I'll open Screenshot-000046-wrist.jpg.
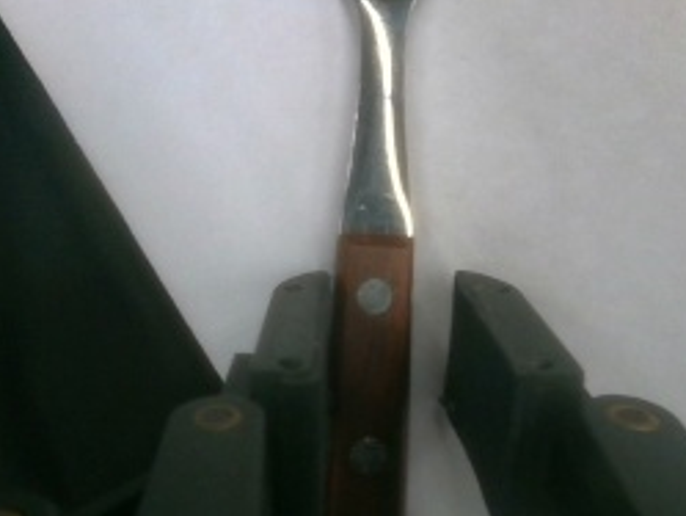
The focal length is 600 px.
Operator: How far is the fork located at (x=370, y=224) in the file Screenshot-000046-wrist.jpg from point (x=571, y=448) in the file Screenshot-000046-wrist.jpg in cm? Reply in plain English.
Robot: In the real scene, the fork located at (x=370, y=224) in the file Screenshot-000046-wrist.jpg and point (x=571, y=448) in the file Screenshot-000046-wrist.jpg are separated by 4.5 cm, point to point.
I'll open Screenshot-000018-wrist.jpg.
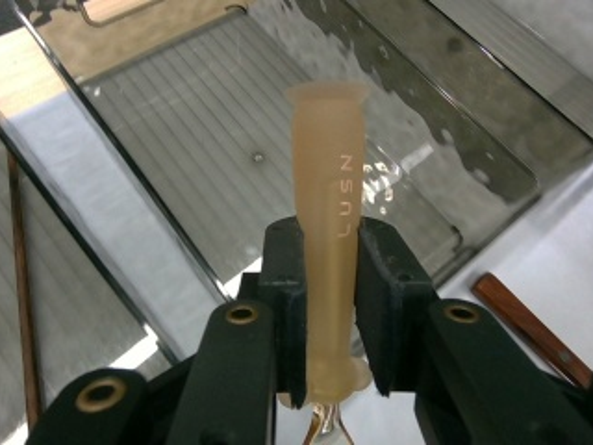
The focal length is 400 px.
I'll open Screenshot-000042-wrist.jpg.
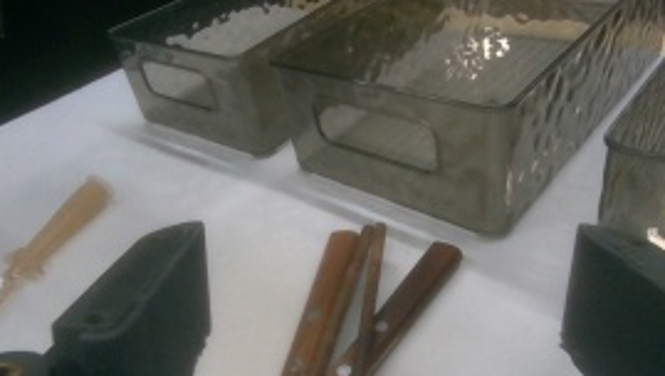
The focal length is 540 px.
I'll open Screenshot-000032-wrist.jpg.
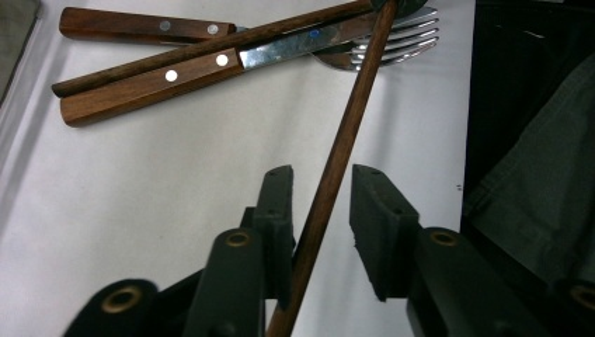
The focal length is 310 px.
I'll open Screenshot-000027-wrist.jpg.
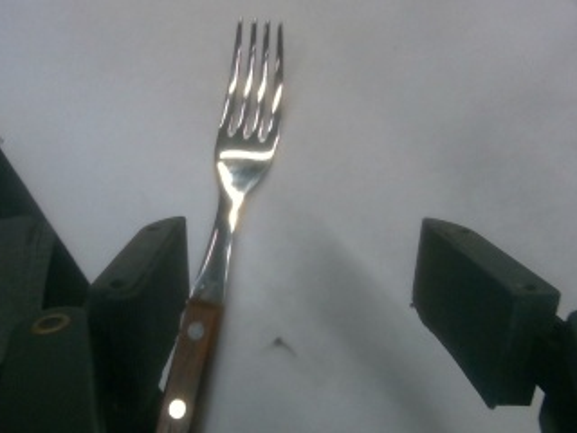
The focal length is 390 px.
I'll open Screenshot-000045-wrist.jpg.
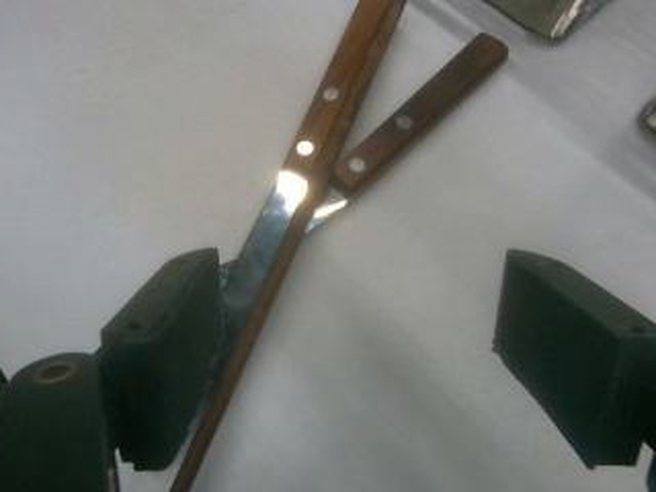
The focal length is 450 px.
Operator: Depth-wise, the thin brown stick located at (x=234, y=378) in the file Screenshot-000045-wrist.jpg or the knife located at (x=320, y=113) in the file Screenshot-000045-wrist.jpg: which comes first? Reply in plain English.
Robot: Comparing the thin brown stick located at (x=234, y=378) in the file Screenshot-000045-wrist.jpg with the knife located at (x=320, y=113) in the file Screenshot-000045-wrist.jpg, the nearer to the camera is the thin brown stick.
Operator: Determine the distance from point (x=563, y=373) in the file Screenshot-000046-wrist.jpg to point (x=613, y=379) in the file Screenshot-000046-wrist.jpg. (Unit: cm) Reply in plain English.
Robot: The distance separating point (x=563, y=373) in the file Screenshot-000046-wrist.jpg and point (x=613, y=379) in the file Screenshot-000046-wrist.jpg is roughly 5.0 cm.
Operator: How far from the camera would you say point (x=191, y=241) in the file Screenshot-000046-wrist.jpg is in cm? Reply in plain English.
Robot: Point (x=191, y=241) in the file Screenshot-000046-wrist.jpg appears at a camera distance of 11.2 cm.
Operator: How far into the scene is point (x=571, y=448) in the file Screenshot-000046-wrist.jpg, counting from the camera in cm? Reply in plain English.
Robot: The camera's distance to point (x=571, y=448) in the file Screenshot-000046-wrist.jpg comes out to 6.7 cm.
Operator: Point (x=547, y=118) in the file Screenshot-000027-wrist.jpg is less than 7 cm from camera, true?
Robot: No.
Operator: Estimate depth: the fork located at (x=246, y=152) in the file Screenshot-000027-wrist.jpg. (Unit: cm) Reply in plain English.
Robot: The fork located at (x=246, y=152) in the file Screenshot-000027-wrist.jpg has a depth from the camera of 15.7 cm.
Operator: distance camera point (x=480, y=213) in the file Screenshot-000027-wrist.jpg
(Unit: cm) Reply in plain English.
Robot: Seen from the camera, point (x=480, y=213) in the file Screenshot-000027-wrist.jpg lies at a depth of 14.7 cm.
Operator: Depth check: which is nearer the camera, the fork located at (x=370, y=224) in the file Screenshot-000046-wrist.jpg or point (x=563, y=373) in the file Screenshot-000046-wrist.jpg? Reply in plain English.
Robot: Comparing the fork located at (x=370, y=224) in the file Screenshot-000046-wrist.jpg with point (x=563, y=373) in the file Screenshot-000046-wrist.jpg, the nearer to the camera is point (x=563, y=373) in the file Screenshot-000046-wrist.jpg.
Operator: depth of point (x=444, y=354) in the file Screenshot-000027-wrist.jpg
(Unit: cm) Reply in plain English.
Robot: From where the picture was taken, point (x=444, y=354) in the file Screenshot-000027-wrist.jpg is about 14.0 cm away.
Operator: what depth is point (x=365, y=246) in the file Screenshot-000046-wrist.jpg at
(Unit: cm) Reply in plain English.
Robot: The range from the camera to point (x=365, y=246) in the file Screenshot-000046-wrist.jpg is 9.1 cm.
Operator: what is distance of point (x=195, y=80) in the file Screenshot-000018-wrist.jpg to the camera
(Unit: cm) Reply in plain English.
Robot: The distance between the lens and point (x=195, y=80) in the file Screenshot-000018-wrist.jpg is 29.1 cm.
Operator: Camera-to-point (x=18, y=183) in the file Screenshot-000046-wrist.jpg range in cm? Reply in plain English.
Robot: Point (x=18, y=183) in the file Screenshot-000046-wrist.jpg appears at a camera distance of 17.0 cm.
